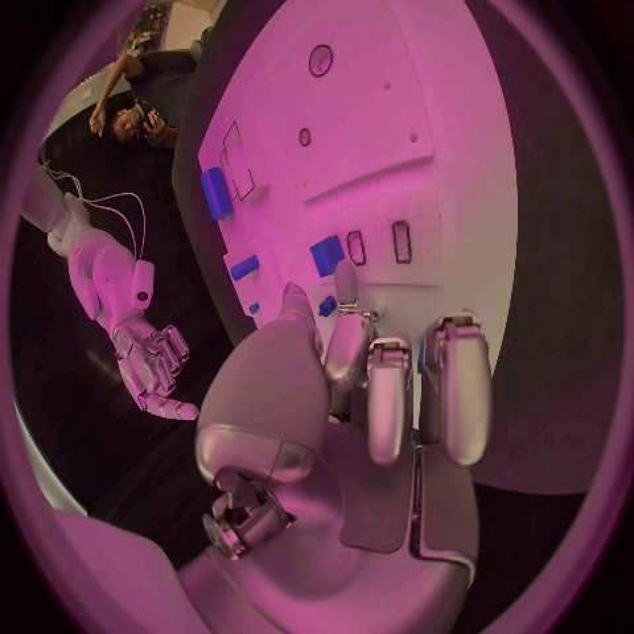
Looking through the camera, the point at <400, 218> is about 10.6 centimetres away.
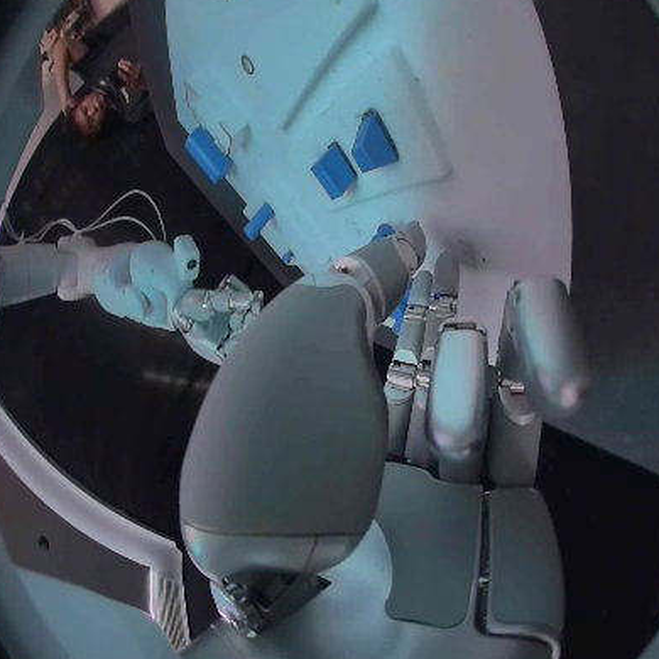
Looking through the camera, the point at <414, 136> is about 8.5 centimetres away.
